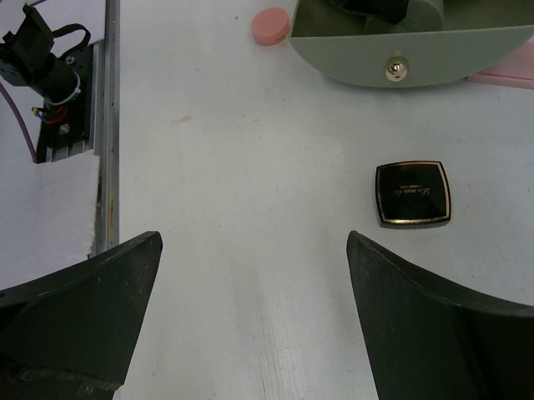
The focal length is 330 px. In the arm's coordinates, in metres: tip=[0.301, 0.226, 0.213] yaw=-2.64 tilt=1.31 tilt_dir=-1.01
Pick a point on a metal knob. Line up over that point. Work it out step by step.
Metal knob: pixel (397, 66)
Going straight down, the gripper lands at: (307, 299)
Error right in the picture ≈ 0.108 m
Error up in the picture ≈ 0.214 m
Picture right, in the arm's axes = (cos(yaw), sin(yaw)) = (cos(-2.64), sin(-2.64)) = (-0.877, -0.481)
Picture up, in the arm's axes = (-sin(yaw), cos(yaw)) = (0.481, -0.877)
Move = error right · picture right + error up · picture up = 0.108 · (-0.877, -0.481) + 0.214 · (0.481, -0.877) = (0.008, -0.240) m
Goal = tip + move = (0.301, 0.226) + (0.008, -0.240) = (0.309, -0.014) m
Distance to move = √(0.008² + (-0.240)²) = 0.240 m
Lined up to begin with (within 0.02 m)? 0.240 ≥ 0.02, so no
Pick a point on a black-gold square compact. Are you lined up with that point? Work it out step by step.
Black-gold square compact: pixel (412, 187)
Going straight down, the gripper lands at: (307, 299)
Error right in the picture ≈ 0.110 m
Error up in the picture ≈ 0.099 m
Picture right, in the arm's axes = (cos(yaw), sin(yaw)) = (cos(-2.64), sin(-2.64)) = (-0.877, -0.481)
Picture up, in the arm's axes = (-sin(yaw), cos(yaw)) = (0.481, -0.877)
Move = error right · picture right + error up · picture up = 0.110 · (-0.877, -0.481) + 0.099 · (0.481, -0.877) = (-0.049, -0.140) m
Goal = tip + move = (0.301, 0.226) + (-0.049, -0.140) = (0.252, 0.086) m
Distance to move = √((-0.049)² + (-0.140)²) = 0.148 m
Lined up (within 0.02 m)? 0.148 ≥ 0.02, so no
